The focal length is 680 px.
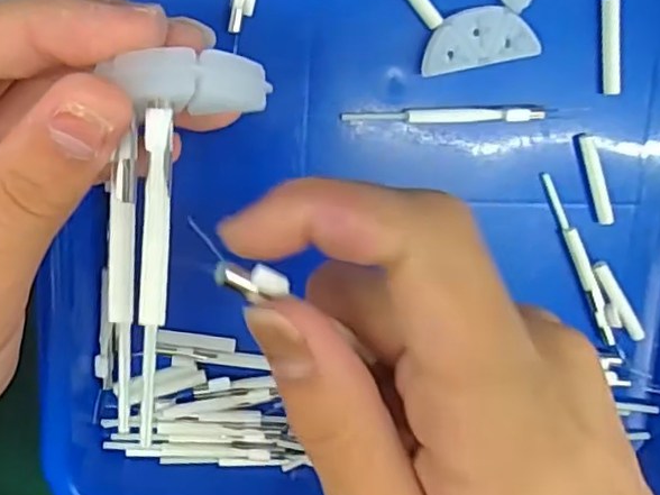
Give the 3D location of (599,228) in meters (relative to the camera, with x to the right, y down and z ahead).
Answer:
(0.096, -0.008, 0.276)

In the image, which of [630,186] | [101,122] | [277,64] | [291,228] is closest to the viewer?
[101,122]

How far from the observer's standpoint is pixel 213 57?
0.420 feet

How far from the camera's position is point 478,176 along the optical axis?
263 mm

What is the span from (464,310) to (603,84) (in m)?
0.158

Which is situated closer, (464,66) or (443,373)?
(443,373)

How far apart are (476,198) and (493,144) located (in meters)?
0.020

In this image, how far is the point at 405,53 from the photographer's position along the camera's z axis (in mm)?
245

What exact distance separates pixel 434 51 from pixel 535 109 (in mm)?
41

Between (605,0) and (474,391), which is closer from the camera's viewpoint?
(474,391)

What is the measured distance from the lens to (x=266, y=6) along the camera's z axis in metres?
0.230

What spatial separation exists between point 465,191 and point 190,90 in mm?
155

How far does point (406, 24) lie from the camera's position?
0.242 meters

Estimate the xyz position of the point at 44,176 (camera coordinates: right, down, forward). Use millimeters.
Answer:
(-56, -14, 124)

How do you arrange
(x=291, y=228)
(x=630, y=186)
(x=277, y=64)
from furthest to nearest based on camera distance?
(x=630, y=186) > (x=277, y=64) > (x=291, y=228)

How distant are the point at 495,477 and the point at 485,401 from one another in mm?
14

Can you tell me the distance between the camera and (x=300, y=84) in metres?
0.240

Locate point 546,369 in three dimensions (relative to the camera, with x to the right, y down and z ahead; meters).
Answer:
(0.040, 0.023, 0.144)

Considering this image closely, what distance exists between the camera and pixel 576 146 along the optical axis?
0.877 feet

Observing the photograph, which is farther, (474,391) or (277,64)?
(277,64)

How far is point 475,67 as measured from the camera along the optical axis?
0.804ft

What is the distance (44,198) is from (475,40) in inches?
6.67

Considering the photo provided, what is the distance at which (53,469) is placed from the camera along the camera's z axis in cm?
23.3
